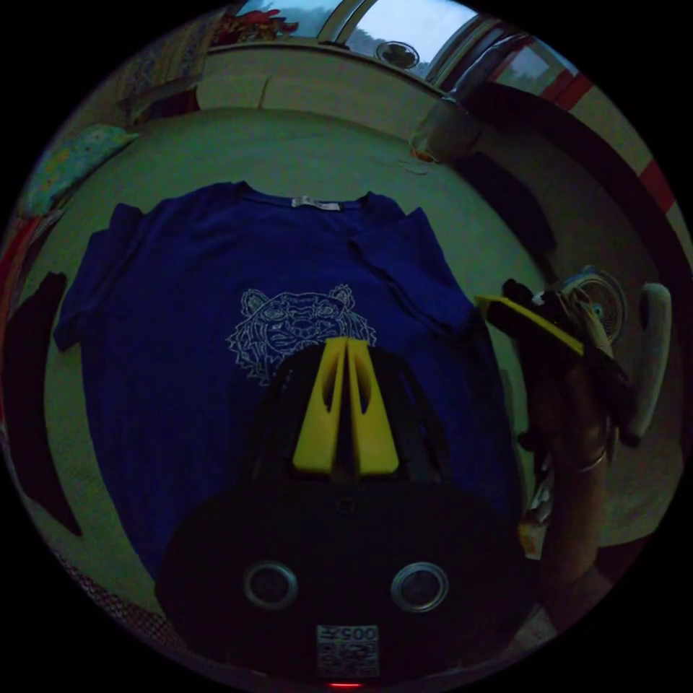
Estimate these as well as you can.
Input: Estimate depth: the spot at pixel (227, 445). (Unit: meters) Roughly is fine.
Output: 0.22
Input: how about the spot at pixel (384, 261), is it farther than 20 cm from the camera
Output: yes
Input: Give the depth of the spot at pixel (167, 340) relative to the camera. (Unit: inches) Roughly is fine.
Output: 9
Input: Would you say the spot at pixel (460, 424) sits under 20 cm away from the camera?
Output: no
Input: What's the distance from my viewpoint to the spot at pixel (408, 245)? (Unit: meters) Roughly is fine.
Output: 0.46
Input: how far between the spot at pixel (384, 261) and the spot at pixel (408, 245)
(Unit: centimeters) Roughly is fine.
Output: 11
